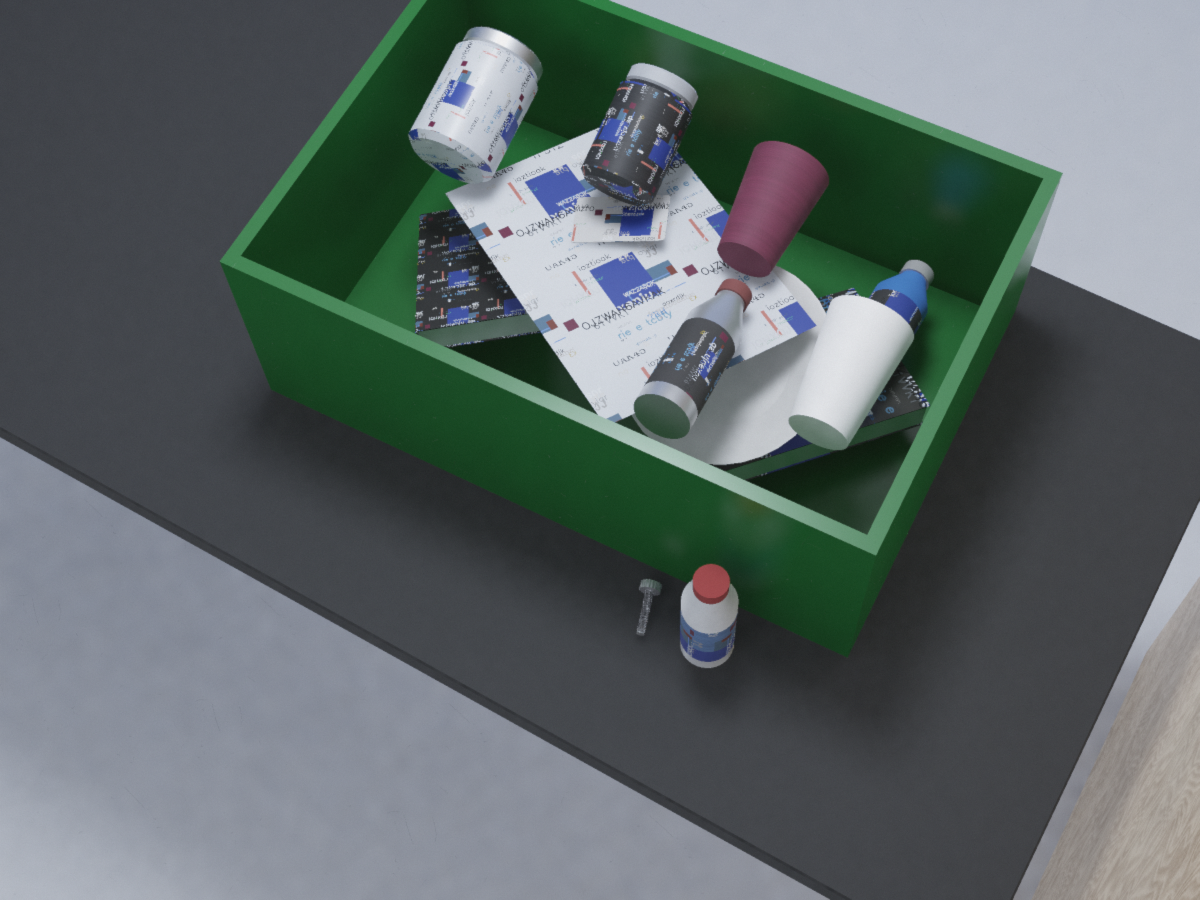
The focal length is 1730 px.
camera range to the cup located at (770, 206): 1.49 metres.
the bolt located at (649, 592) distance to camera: 1.54 metres.
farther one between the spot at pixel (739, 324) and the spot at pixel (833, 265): The spot at pixel (833, 265).
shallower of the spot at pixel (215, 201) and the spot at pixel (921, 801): The spot at pixel (921, 801).
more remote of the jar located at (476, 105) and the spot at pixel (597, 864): The spot at pixel (597, 864).
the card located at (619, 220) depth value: 1.56 metres.
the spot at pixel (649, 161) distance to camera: 1.51 metres.
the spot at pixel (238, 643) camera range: 2.29 metres.
